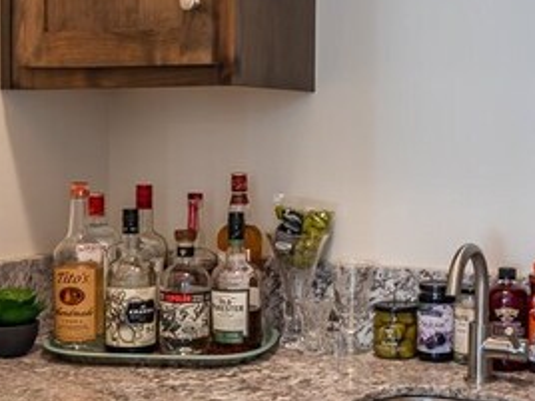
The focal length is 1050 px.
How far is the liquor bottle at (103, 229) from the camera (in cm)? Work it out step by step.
Edges: (89, 192), (109, 269)
Physical span ≈ 15.6 cm
Span in pixels = √((109 - 89)² + (269 - 192)²) = 80 px
Depth = focal length · physical span / span in pixels = 1050 · 15.6 / 80 = 204.8 cm
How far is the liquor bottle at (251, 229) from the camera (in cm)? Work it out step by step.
Edges: (240, 172), (222, 251)
Physical span ≈ 15.6 cm
Span in pixels = √((240 - 222)² + (251 - 172)²) = 81 px
Depth = focal length · physical span / span in pixels = 1050 · 15.6 / 81 = 202.2 cm
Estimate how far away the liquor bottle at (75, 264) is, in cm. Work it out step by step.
Edges: (78, 182), (78, 346)
Physical span ≈ 29.8 cm
Span in pixels = 346 - 182 = 164 px
Depth = focal length · physical span / span in pixels = 1050 · 29.8 / 164 = 190.8 cm
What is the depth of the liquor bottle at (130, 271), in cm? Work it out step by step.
Edges: (133, 208), (130, 352)
Physical span ≈ 25.6 cm
Span in pixels = √((133 - 130)² + (352 - 208)²) = 144 px
Depth = focal length · physical span / span in pixels = 1050 · 25.6 / 144 = 186.7 cm
